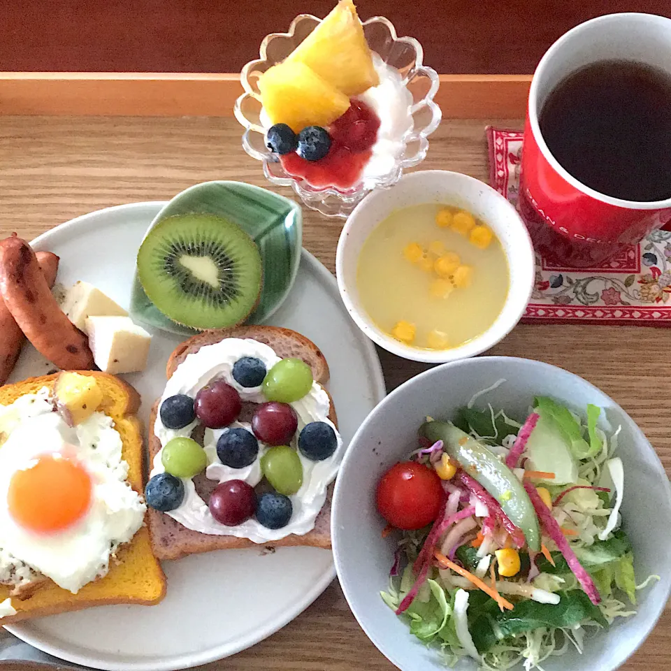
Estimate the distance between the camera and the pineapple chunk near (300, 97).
About 44.2 centimeters.
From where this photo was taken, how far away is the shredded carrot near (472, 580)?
About 40.4 centimeters.
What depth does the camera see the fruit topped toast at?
About 43.7 centimeters.
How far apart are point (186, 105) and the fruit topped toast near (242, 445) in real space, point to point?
About 17.6 centimeters.
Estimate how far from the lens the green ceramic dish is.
About 48.1 centimeters.
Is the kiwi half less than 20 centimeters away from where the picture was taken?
Nope.
